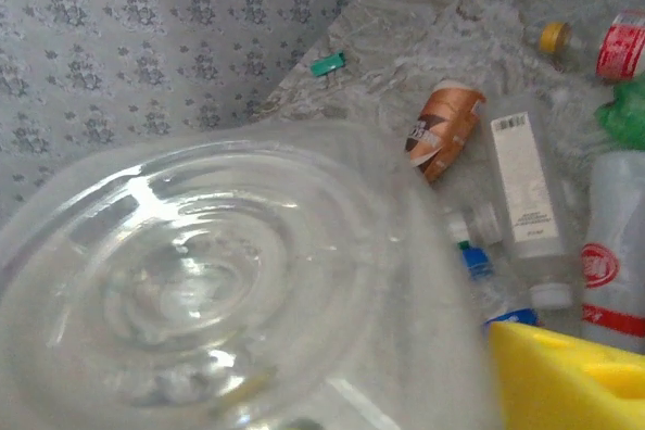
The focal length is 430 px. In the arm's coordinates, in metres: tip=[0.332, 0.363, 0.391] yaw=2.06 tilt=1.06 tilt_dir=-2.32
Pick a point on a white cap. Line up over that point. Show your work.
White cap: pixel (549, 295)
Where the gripper would land: (512, 404)
Offset right in the picture ~ 0.053 m
Offset up in the picture ~ 0.078 m
Picture right, in the arm's axes = (cos(yaw), sin(yaw)) = (cos(2.06), sin(2.06)) = (-0.470, 0.883)
Picture up, in the arm's axes = (-sin(yaw), cos(yaw)) = (-0.883, -0.470)
Move = offset right * picture right + offset up * picture up = 0.053 * (-0.470, 0.883) + 0.078 * (-0.883, -0.470) = (-0.094, 0.010) m
Goal = tip + move = (0.332, 0.363) + (-0.094, 0.010) = (0.238, 0.373) m
Distance to move = sqrt((-0.094)**2 + 0.010**2) = 0.095 m
Already lined up (within 0.02 m)? 0.095 >= 0.02, so no
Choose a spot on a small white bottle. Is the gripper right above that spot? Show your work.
Small white bottle: pixel (530, 201)
Where the gripper would land: (512, 404)
Offset right in the picture ~ 0.059 m
Offset up in the picture ~ 0.156 m
Picture right, in the arm's axes = (cos(yaw), sin(yaw)) = (cos(2.06), sin(2.06)) = (-0.470, 0.883)
Picture up, in the arm's axes = (-sin(yaw), cos(yaw)) = (-0.883, -0.470)
Move = offset right * picture right + offset up * picture up = 0.059 * (-0.470, 0.883) + 0.156 * (-0.883, -0.470) = (-0.165, -0.021) m
Goal = tip + move = (0.332, 0.363) + (-0.165, -0.021) = (0.167, 0.342) m
Distance to move = sqrt((-0.165)**2 + (-0.021)**2) = 0.166 m
Lined up (within 0.02 m)? 0.166 >= 0.02, so no
